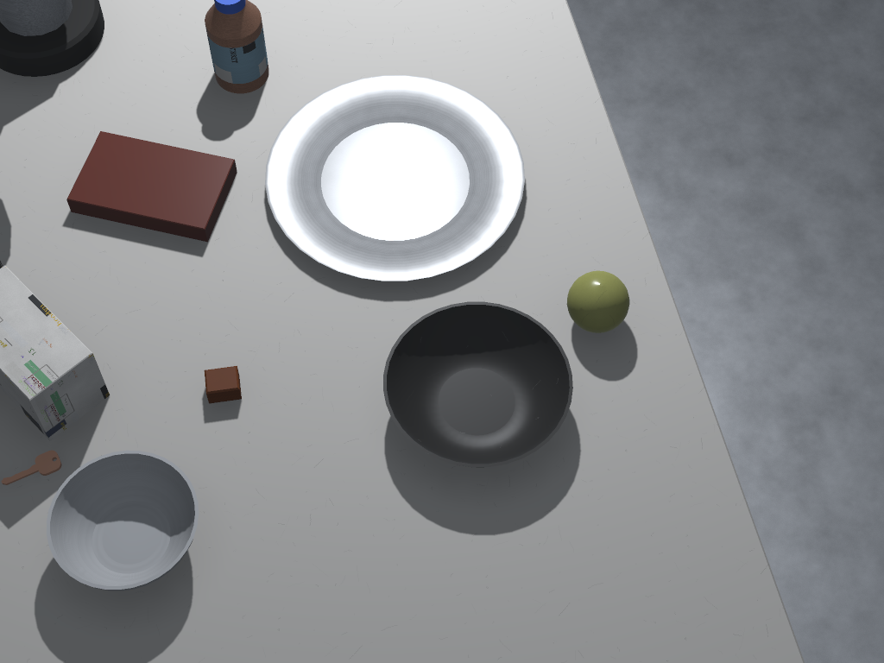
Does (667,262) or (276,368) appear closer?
(276,368)

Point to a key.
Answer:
[41, 466]

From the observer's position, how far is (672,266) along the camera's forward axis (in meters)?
2.08

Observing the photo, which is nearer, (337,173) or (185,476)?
(185,476)

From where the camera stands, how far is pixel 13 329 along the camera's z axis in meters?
1.20

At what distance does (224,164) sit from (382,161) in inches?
6.11

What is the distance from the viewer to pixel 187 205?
4.370 ft

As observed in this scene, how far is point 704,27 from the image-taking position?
2.34 m

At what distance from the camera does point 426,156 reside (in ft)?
4.55

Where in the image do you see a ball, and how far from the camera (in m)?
(598,301), 1.242 m

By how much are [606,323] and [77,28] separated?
63.0 centimetres

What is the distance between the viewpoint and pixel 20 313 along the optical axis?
120.4 centimetres

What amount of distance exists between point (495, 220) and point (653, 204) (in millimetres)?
857

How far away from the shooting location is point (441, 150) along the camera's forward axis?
54.80 inches

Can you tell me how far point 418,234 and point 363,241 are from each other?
0.05 meters

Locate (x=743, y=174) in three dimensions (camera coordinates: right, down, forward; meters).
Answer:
(0.470, -0.244, 2.174)

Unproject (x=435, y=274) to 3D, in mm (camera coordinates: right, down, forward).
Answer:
(-6, -54, 1301)

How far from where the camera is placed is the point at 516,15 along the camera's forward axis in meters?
1.49
